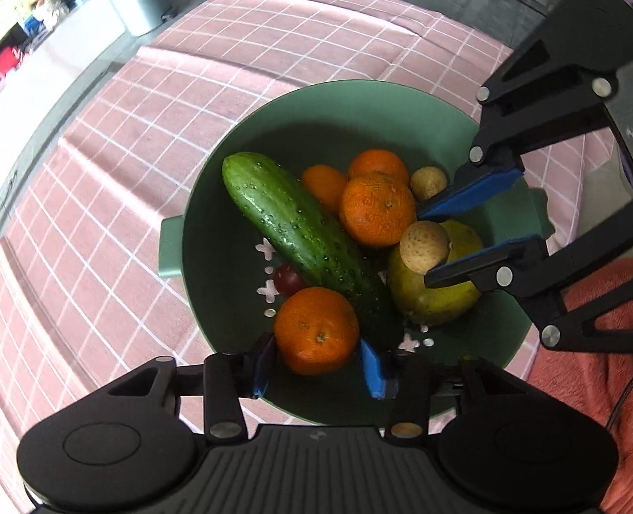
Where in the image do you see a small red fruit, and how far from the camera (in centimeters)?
[286,278], 19.7 centimeters

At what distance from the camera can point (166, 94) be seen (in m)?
0.28

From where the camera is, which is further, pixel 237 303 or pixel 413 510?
pixel 237 303

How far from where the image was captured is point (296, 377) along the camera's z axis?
0.499 feet

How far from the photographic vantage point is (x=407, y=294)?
168 millimetres

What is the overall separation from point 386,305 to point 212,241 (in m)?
0.11

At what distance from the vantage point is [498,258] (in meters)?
0.10

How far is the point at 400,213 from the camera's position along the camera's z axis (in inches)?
6.62

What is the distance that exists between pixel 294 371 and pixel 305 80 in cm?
26.5

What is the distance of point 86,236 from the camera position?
9.54 inches

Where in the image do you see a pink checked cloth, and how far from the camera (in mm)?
[109, 198], 251 mm

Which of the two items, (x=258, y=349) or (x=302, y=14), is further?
(x=302, y=14)

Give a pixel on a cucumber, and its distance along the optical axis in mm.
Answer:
(290, 223), 160 mm

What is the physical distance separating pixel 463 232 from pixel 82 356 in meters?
0.32

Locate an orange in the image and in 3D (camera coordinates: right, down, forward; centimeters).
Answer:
(315, 330), at (0.0, 3.4, 14.2)

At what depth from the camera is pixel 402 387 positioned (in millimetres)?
82

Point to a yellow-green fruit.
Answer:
(439,293)

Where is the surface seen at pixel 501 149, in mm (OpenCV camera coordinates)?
(73, -43, 100)

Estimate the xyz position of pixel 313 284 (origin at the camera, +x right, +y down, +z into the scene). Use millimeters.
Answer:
(-2, 15, 173)

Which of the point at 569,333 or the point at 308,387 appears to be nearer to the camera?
the point at 569,333

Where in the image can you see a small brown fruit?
[429,182]

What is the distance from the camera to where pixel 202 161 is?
0.25 metres

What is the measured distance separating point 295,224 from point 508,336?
0.13m
